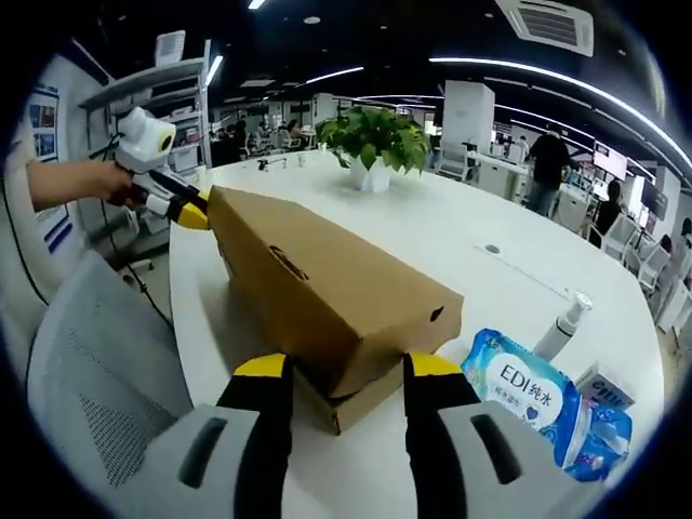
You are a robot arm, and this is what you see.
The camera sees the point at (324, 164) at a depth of 1.185 meters.
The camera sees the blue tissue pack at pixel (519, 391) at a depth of 0.143 meters.
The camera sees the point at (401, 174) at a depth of 1.010 meters.
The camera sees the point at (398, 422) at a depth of 0.170 meters.
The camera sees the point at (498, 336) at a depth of 0.203 meters.
